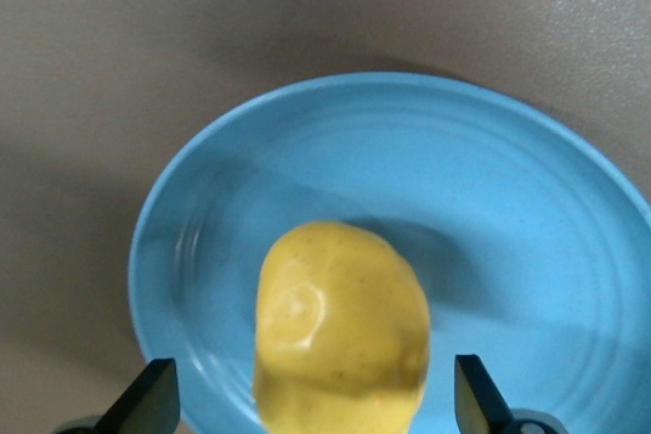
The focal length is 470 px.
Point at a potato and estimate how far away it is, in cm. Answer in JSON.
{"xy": [343, 342], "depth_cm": 13.3}
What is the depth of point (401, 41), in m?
0.15
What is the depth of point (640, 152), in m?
0.14
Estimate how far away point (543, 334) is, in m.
0.17
